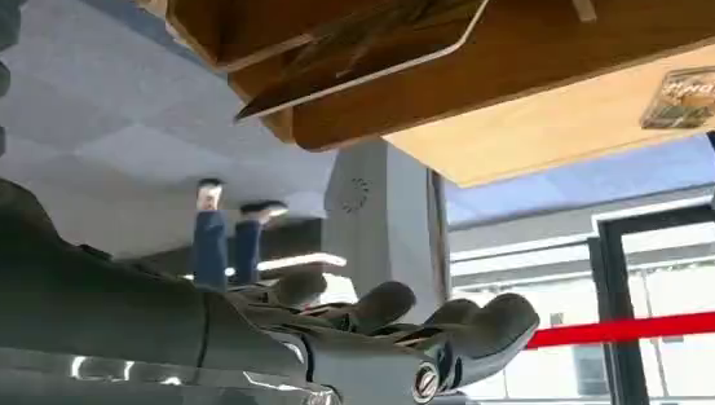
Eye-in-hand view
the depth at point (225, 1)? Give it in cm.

roughly 17.6 centimetres

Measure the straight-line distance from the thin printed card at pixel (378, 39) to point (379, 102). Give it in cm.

roughly 4.9 centimetres

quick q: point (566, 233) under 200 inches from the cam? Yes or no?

yes

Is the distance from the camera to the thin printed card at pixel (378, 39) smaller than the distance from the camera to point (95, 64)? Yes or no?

yes

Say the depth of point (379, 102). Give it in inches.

roughly 6.7 inches

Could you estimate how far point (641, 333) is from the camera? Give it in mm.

roughly 1281 millimetres

